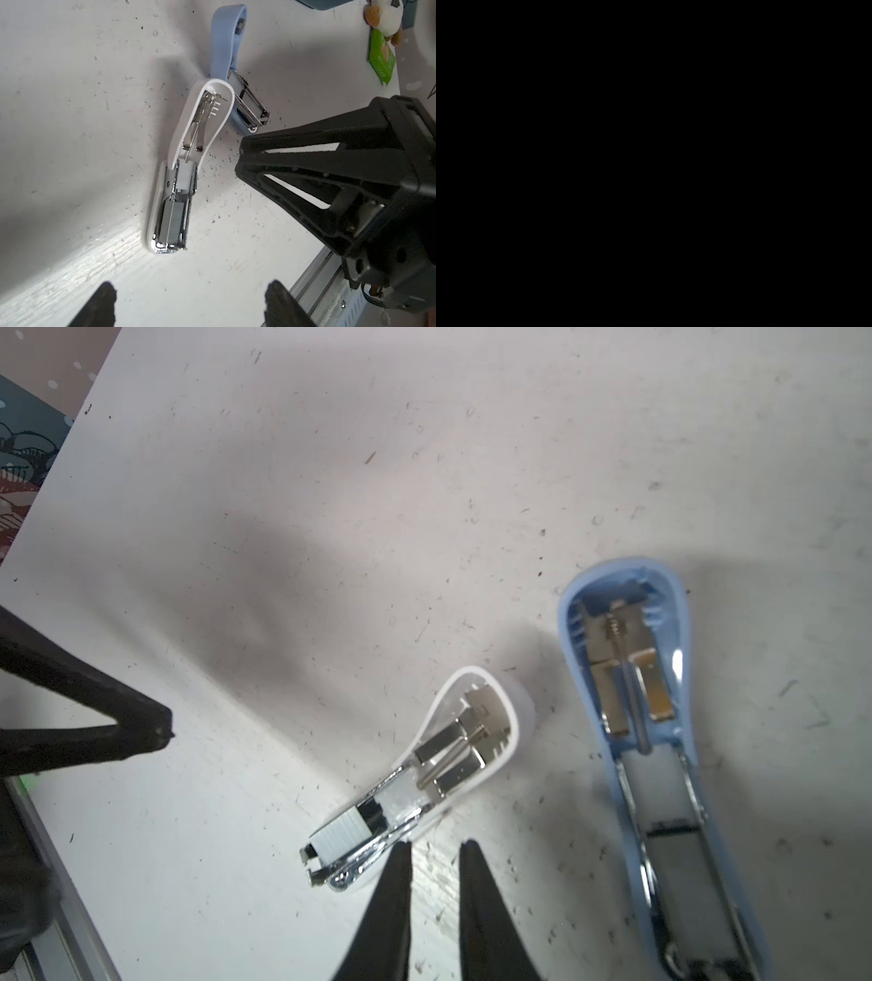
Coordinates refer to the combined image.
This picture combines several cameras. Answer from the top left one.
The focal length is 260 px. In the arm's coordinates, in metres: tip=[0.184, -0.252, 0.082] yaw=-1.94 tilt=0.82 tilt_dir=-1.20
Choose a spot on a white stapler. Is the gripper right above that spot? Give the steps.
White stapler: at (173, 178)
Where the gripper would land: (109, 245)
Gap right in the picture ≈ 0.034 m
Gap up in the picture ≈ 0.036 m
Picture right, in the arm's axes = (cos(yaw), sin(yaw)) = (cos(-1.94), sin(-1.94)) = (-0.361, -0.933)
Picture up, in the arm's axes = (-sin(yaw), cos(yaw)) = (0.933, -0.361)
Move = gap right × picture right + gap up × picture up = 0.034 × (-0.361, -0.933) + 0.036 × (0.933, -0.361) = (0.021, -0.045) m
Goal = tip + move = (0.184, -0.252) + (0.021, -0.045) = (0.205, -0.297) m
Distance to move = √(0.021² + (-0.045)²) = 0.050 m
Lined up (within 0.02 m)? 0.050 ≥ 0.02, so no
